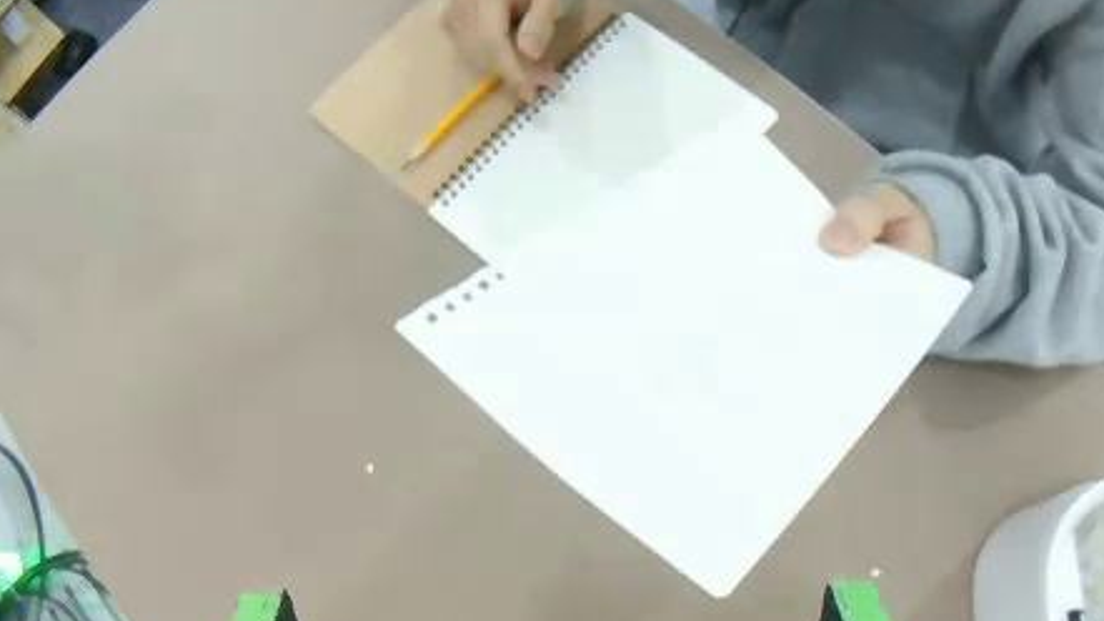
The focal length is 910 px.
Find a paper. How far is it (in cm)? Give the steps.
Position in the image: (634, 98)
Edge pixels: (439, 198), (708, 65)
Apparent size = √((708 − 439)² + (198 − 65)²) = 300 px
Actual size ≈ 21.1 cm
Distance = focal length × actual size / apparent size = 910 × 21.1 / 300 = 64.0 cm
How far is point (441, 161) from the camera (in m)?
0.61
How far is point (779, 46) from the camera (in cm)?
82.7
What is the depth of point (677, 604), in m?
0.54
